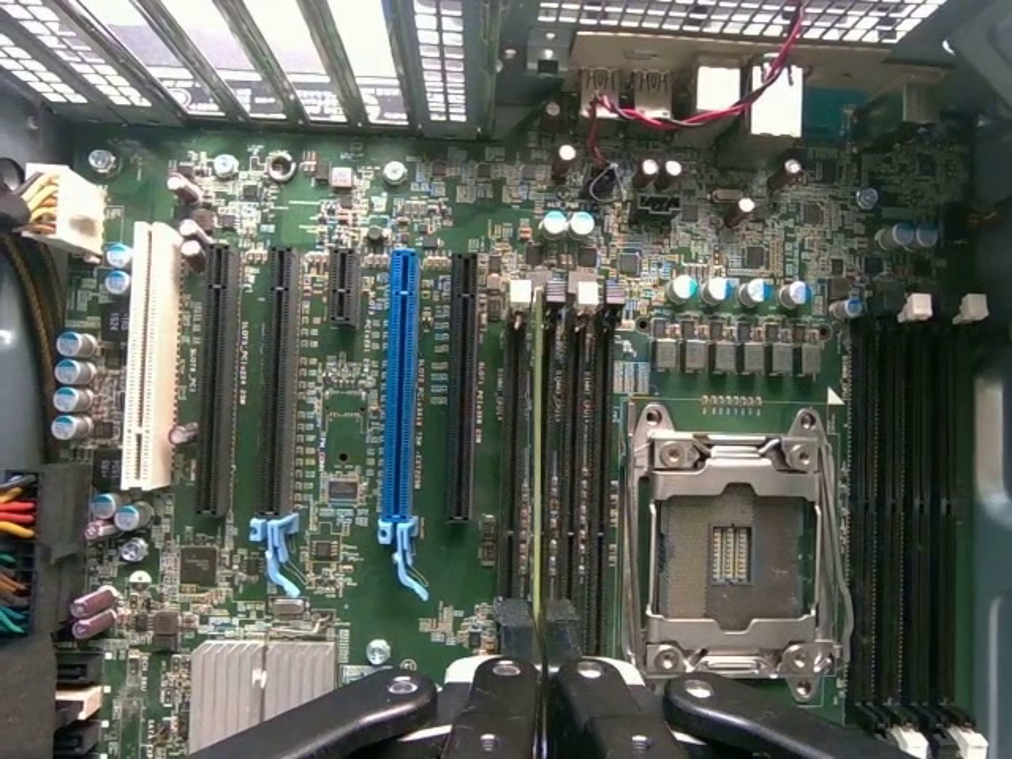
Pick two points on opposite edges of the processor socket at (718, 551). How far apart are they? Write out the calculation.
Real size ≈ 7.6 cm
Edges: (627, 548), (838, 555)
Apparent size = √((838 − 627)² + (555 − 548)²) = 211 px
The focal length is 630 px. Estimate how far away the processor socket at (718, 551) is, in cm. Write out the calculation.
Depth = focal length × real size / apparent size = 630 × 7.6 / 211 = 22.7 cm
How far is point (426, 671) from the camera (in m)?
0.213
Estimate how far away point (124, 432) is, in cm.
19.6
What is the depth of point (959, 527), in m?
0.223
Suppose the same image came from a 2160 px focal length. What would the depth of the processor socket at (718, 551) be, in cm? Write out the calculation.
Depth = focal length × real size / apparent size = 2160 × 7.6 / 211 = 77.8 cm
